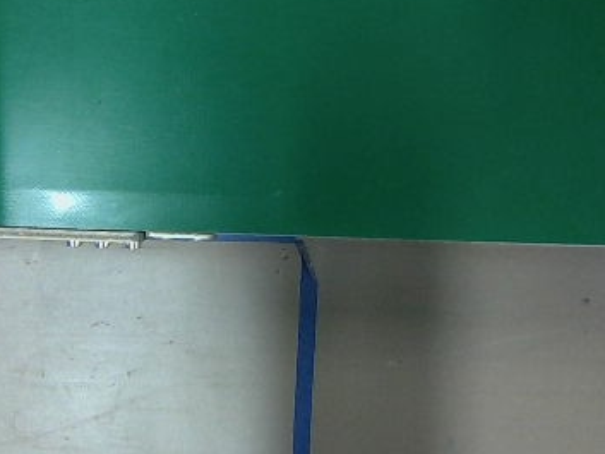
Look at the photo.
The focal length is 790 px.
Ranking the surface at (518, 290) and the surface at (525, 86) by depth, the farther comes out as the surface at (518, 290).
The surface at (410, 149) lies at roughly 376 millimetres from the camera.
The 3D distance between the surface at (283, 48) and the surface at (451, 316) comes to 190 millimetres.
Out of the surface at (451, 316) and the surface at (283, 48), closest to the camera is the surface at (283, 48).
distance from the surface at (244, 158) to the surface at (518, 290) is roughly 189 millimetres
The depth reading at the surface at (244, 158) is 373 millimetres.
